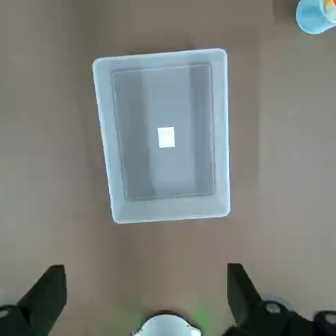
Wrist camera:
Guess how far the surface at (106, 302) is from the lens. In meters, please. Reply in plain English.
That's 0.718 m.
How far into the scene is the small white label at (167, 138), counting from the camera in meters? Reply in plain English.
The small white label at (167, 138) sits about 0.612 m away.
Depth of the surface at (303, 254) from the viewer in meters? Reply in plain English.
About 0.682 m from the camera.
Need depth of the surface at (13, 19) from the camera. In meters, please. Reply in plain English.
Maybe 0.551 m.
